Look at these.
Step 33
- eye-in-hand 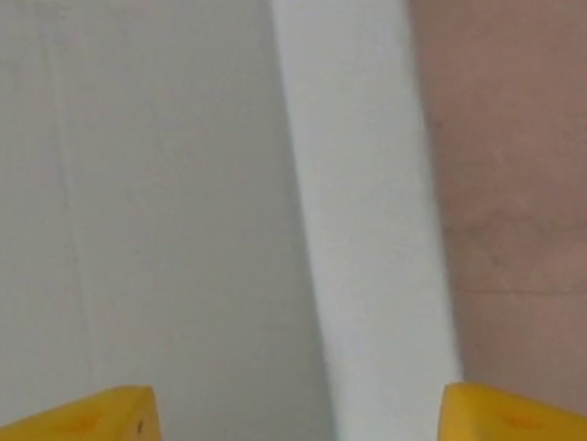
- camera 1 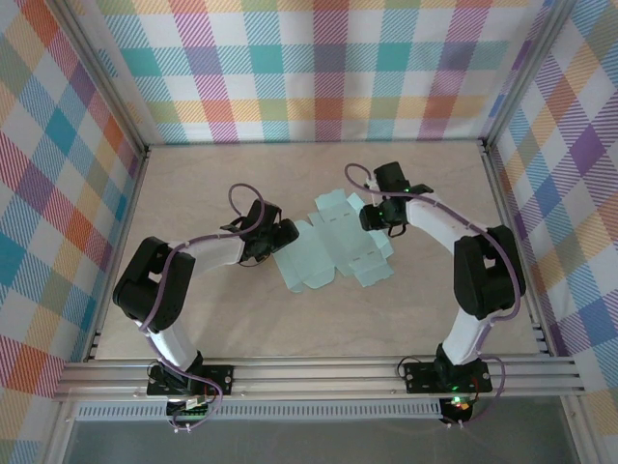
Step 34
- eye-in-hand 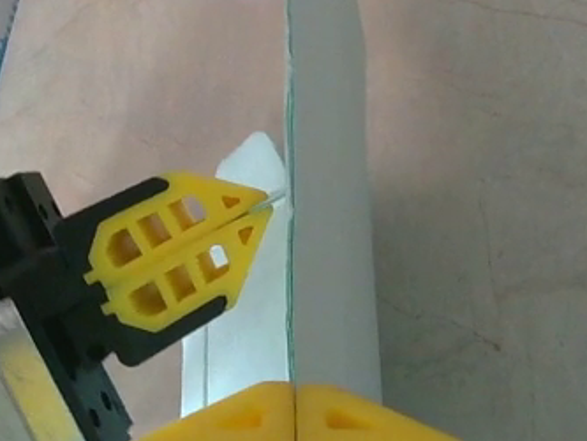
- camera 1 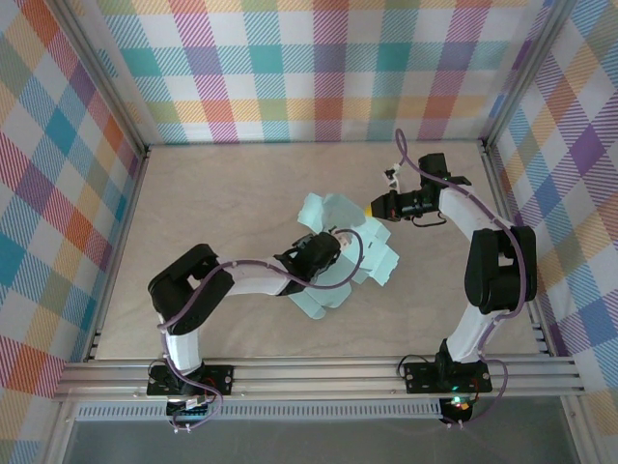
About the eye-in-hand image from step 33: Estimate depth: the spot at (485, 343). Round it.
16 cm.
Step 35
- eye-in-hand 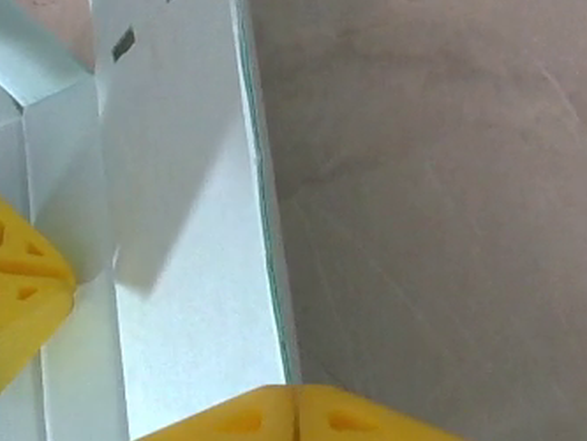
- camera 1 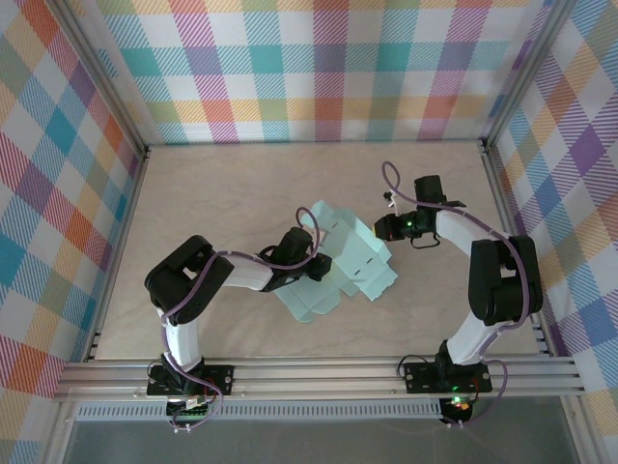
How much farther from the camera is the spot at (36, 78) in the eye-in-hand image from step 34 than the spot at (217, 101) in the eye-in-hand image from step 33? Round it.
46 cm.
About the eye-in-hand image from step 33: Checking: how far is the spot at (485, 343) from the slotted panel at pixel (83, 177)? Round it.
10 cm.
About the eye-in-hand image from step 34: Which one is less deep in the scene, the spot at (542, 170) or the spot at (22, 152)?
The spot at (542, 170).
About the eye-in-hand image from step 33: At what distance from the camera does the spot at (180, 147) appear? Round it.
17 cm.
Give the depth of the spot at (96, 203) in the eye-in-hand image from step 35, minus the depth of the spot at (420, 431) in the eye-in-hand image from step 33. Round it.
6 cm.
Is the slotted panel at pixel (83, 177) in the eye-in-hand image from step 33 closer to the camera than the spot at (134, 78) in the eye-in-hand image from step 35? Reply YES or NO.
YES.
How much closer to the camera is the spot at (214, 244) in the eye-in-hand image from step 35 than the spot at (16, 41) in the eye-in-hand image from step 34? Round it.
53 cm.
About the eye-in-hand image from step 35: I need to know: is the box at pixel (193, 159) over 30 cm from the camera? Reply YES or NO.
NO.
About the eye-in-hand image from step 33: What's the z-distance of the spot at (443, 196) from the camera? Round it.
16 cm.
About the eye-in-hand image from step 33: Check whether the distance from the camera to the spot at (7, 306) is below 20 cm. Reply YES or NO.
YES.
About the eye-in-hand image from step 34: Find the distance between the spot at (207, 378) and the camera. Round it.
35 cm.
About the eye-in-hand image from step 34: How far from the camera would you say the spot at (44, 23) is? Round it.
62 cm.
